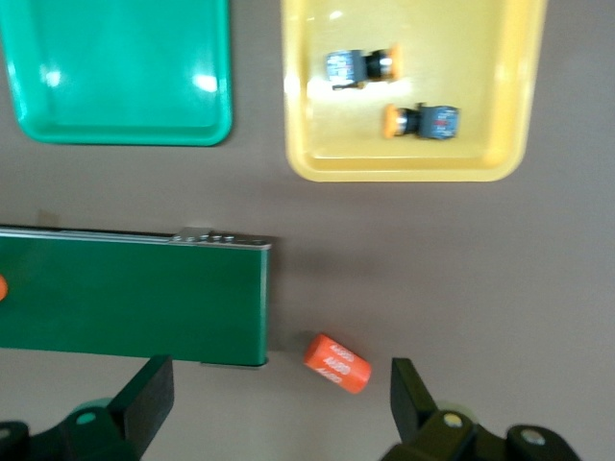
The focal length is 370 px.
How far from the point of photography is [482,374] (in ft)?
1.706

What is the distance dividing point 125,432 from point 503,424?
59.1 centimetres

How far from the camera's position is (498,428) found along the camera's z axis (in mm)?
543

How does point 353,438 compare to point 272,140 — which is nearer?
point 272,140

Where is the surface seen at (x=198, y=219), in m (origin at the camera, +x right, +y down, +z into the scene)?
(-0.143, -0.016, 0.478)

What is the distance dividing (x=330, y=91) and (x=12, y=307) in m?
0.462

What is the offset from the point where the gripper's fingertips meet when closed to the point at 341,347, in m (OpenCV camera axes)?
(0.054, 0.096, 0.337)

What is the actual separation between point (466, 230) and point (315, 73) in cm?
26.5

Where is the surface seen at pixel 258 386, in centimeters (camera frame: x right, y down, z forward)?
(-7.4, 22.6, 54.2)

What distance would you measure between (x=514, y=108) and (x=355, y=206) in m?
0.209

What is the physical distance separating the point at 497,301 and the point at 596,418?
24.5cm

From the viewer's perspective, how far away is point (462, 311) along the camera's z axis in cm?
49.6

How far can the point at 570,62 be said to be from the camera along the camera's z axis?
410 mm

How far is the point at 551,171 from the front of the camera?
442 mm

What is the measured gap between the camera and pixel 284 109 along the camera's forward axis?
0.438 m

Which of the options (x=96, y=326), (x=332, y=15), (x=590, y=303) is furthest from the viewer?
(x=590, y=303)

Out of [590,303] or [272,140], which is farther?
[590,303]

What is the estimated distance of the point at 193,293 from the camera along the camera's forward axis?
0.434 meters

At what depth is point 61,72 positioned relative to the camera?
0.437 m

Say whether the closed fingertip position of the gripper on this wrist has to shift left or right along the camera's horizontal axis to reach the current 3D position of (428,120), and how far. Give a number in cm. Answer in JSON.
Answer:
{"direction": "right", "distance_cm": 14.1}

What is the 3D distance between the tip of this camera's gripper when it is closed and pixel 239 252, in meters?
0.265

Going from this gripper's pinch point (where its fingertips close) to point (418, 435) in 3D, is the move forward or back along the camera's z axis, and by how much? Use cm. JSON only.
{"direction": "back", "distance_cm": 6.5}

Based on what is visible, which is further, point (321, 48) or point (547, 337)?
point (547, 337)

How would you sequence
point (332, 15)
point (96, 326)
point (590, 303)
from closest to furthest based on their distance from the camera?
point (332, 15) < point (96, 326) < point (590, 303)

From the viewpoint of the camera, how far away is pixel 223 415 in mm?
558

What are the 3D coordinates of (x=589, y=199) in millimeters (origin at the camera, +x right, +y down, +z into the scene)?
(341, -40, 449)

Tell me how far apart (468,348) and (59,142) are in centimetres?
58.9
